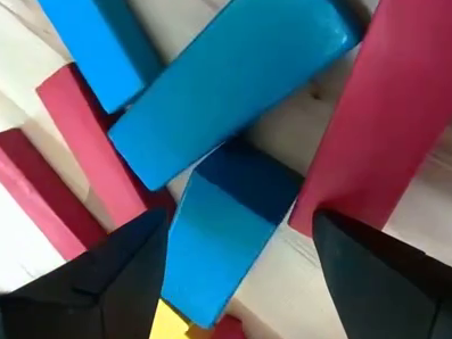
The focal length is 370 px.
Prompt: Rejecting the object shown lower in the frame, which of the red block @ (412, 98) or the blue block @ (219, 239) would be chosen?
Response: the red block

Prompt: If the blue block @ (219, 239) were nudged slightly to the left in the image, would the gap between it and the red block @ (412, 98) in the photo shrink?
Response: no

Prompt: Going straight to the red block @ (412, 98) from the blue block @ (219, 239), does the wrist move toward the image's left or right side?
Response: right

